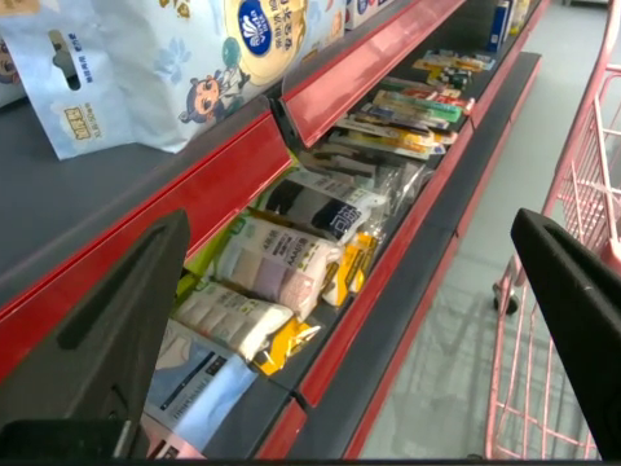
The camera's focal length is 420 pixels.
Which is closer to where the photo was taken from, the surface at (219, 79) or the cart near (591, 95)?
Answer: The surface at (219, 79) sits closer.
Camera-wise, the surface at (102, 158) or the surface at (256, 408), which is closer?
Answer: It's the surface at (102, 158).
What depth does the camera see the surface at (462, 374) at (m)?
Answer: I'd say 1.100 metres.
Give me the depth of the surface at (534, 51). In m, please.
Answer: Maybe 2.575 metres.
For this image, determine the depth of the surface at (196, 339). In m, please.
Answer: Its depth is about 0.592 metres.
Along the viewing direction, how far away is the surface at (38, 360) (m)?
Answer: Roughly 0.074 metres.
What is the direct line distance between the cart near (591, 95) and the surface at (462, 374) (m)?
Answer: approx 0.735 metres
